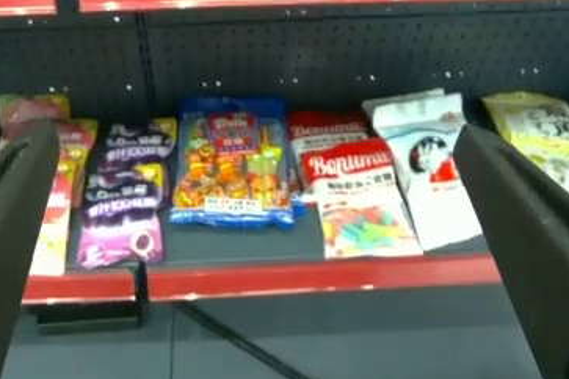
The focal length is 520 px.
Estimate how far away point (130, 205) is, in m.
0.679
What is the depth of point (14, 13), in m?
0.362
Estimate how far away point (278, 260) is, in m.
0.638
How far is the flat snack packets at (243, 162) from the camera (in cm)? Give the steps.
Real size ≈ 15.5 cm
Endpoints: (176, 162), (289, 162)
Size in pixels = 289 - 176 = 113 px
Depth = focal length × real size / size in pixels = 520 × 15.5 / 113 = 71.3 cm
